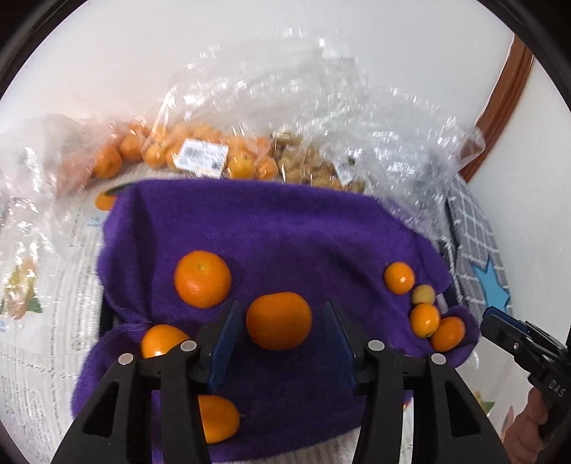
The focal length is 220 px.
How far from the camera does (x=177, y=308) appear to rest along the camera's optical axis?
0.143 metres

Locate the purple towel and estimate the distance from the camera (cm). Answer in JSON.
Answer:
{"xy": [286, 228], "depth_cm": 21.7}

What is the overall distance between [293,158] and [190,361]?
0.248m

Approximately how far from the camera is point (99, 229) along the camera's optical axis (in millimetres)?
159

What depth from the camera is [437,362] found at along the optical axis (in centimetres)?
6.1

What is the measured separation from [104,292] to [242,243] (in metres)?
0.123

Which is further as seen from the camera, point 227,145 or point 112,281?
point 227,145

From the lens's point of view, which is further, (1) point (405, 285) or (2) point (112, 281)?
(1) point (405, 285)

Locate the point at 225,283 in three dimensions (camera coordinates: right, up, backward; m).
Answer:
(-0.038, -0.024, -0.144)

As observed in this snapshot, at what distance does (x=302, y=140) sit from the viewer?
0.258 m

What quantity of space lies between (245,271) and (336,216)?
4.74 inches

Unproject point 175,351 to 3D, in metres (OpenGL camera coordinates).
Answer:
(-0.042, -0.041, -0.072)

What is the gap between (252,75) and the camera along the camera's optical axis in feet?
0.691

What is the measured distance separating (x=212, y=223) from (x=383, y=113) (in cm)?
24.3

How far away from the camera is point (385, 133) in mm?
239

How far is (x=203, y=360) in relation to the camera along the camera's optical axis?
7.0 centimetres

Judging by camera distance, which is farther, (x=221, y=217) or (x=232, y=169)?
(x=232, y=169)

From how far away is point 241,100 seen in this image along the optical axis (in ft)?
0.749
